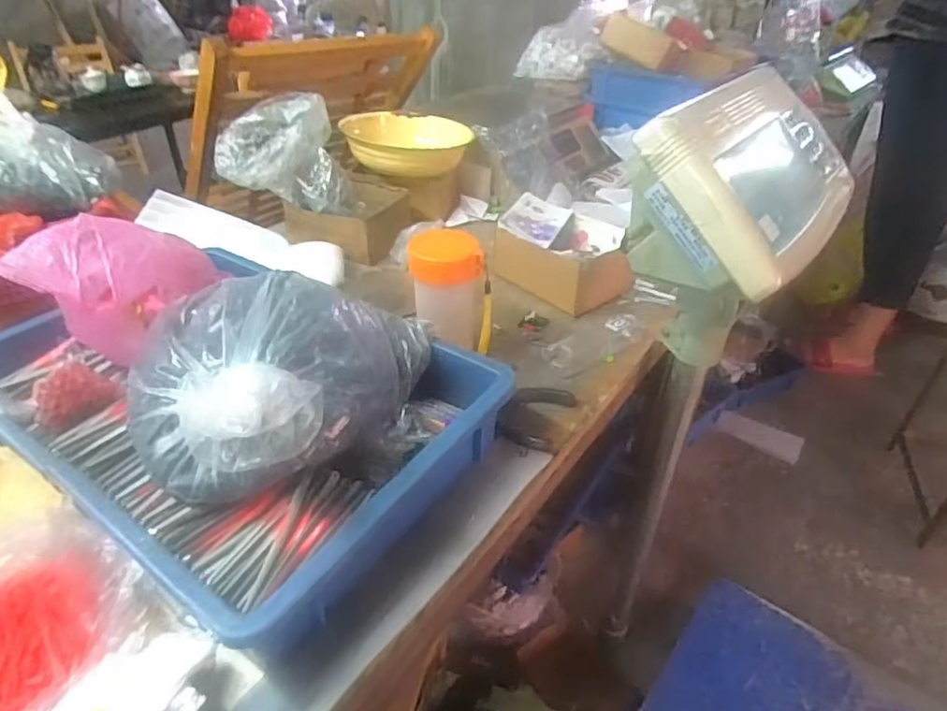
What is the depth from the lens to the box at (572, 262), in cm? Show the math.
Opposite edges: (495, 233), (631, 285)
True size across the line of sight ≈ 18.9 cm
Apparent size = √((631 − 495)² + (285 − 233)²) = 146 px
Focal length ≈ 600 px
Depth = focal length × true size ÷ apparent size = 600 × 18.9 ÷ 146 = 77.7 cm
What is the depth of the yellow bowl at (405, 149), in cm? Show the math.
Opposite edges: (338, 126), (474, 138)
True size across the line of sight ≈ 21.4 cm
Apparent size = √((474 − 338)² + (138 − 126)²) = 137 px
Depth = focal length × true size ÷ apparent size = 600 × 21.4 ÷ 137 = 93.7 cm
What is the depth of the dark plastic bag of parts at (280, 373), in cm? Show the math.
Opposite edges: (128, 375), (422, 375)
True size across the line of sight ≈ 22.3 cm
Apparent size = 422 − 128 = 294 px
Depth = focal length × true size ÷ apparent size = 600 × 22.3 ÷ 294 = 45.5 cm
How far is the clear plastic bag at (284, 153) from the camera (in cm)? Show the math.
Opposite edges: (215, 172), (347, 172)
True size across the line of sight ≈ 17.5 cm
Apparent size = 347 − 215 = 132 px
Depth = focal length × true size ÷ apparent size = 600 × 17.5 ÷ 132 = 79.5 cm
